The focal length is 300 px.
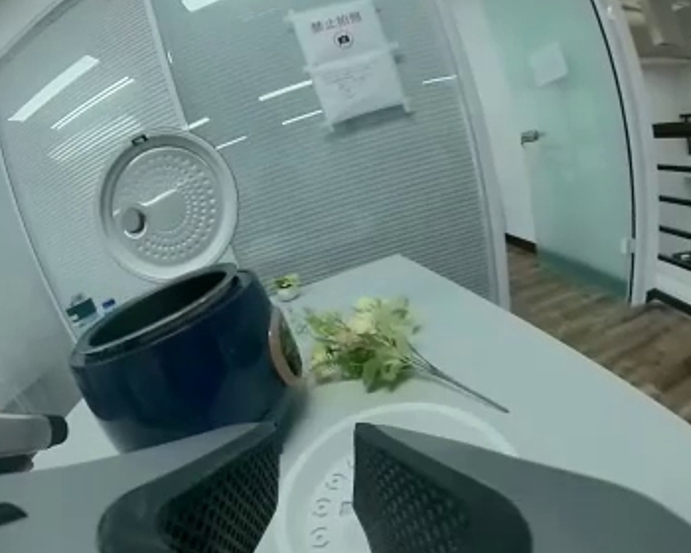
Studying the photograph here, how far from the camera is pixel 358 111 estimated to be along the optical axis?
1.05 metres

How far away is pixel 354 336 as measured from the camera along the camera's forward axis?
0.46 m

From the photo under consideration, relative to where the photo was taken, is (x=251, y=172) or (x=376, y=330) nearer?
(x=376, y=330)

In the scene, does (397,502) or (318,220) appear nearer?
(397,502)

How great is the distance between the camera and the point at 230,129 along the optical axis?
1.04 metres

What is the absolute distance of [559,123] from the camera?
1.55 meters

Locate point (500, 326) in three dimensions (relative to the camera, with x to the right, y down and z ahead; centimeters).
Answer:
(25.9, 8.2, 47.0)

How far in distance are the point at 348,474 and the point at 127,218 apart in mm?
526

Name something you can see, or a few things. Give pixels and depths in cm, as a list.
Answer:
- tray (330, 538): 22.3 cm

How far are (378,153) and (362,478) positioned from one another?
1.17 m

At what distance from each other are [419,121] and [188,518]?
50.22 inches

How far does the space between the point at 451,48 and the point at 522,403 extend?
125.5 cm

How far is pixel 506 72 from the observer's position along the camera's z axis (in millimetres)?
1770

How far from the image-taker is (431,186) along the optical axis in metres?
1.18

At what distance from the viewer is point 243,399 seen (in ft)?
0.97

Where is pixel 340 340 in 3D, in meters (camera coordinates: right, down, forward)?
(-0.007, 0.102, 0.468)

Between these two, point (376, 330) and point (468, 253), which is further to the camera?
point (468, 253)

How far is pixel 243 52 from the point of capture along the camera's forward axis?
94.7cm
